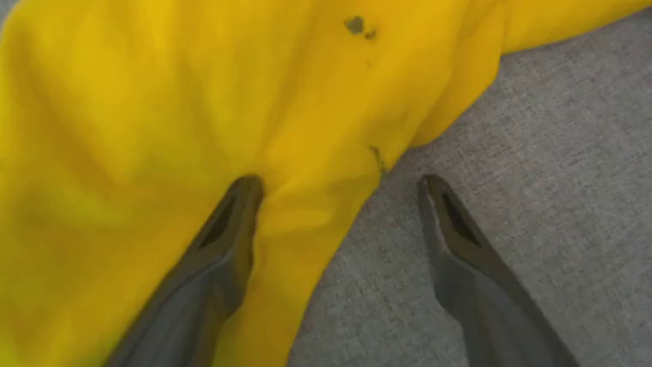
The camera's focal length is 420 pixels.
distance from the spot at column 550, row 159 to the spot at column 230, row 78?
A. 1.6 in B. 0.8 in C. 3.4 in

C

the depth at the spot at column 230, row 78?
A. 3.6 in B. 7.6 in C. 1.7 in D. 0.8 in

A

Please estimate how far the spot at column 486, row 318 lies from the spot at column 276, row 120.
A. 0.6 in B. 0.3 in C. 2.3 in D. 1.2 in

C

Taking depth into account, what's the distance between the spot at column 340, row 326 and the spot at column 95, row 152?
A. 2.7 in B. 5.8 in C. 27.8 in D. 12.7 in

A

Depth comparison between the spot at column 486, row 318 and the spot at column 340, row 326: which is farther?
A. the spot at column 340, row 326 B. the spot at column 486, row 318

A

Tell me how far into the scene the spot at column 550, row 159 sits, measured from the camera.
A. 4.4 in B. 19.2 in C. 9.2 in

A

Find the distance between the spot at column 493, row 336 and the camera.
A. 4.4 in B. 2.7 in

B

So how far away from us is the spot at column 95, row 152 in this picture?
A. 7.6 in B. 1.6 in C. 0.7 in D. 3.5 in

D

